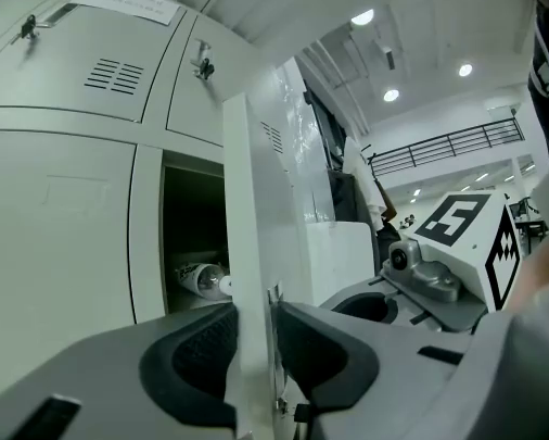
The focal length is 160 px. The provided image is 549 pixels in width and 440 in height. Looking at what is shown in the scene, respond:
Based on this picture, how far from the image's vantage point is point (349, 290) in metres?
0.144

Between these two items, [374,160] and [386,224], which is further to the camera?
[374,160]

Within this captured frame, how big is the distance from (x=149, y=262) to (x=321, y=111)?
5.301 meters

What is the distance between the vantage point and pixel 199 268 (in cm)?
27.2

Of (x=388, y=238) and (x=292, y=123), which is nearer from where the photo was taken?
(x=292, y=123)

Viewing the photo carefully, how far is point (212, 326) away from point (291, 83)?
2558mm

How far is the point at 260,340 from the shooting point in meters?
0.094

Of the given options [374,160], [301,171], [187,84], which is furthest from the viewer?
[374,160]

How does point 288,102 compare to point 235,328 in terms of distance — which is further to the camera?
point 288,102

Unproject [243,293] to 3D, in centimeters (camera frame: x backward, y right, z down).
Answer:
(-9.8, -1.9, 4.7)

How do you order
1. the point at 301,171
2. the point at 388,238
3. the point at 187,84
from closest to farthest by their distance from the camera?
the point at 187,84 < the point at 301,171 < the point at 388,238

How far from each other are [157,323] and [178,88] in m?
0.298

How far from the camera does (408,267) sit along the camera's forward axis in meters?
0.109

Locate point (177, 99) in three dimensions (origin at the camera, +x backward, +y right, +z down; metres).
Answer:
(-0.186, -0.138, -0.179)

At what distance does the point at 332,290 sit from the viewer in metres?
0.338

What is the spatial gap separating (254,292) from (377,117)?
7.772m

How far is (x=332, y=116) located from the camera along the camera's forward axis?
4.692m

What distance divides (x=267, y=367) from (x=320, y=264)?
0.281m

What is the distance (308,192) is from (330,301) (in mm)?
499

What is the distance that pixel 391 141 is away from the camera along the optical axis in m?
5.235

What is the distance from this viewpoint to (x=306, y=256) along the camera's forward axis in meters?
0.354

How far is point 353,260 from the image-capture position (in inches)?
18.38

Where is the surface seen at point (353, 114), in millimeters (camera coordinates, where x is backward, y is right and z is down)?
(-4951, 2785, -3638)
